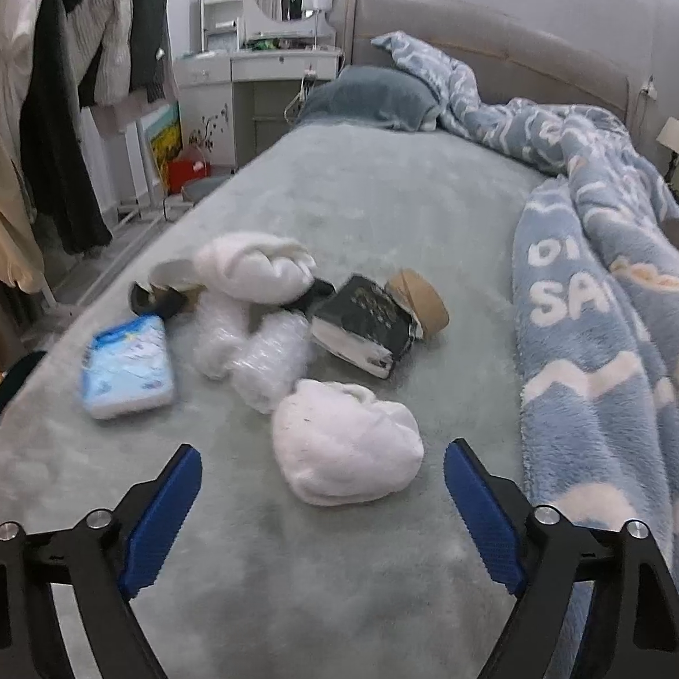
Can you estimate how wide the dark book actually is? ~0.055 metres
Depth-wise, the dark book or the white dresser located at column 234, row 96: which comes first? The dark book
Tell me how far into the scene the grey-blue pillow sits, measured from the camera. ~0.808 metres
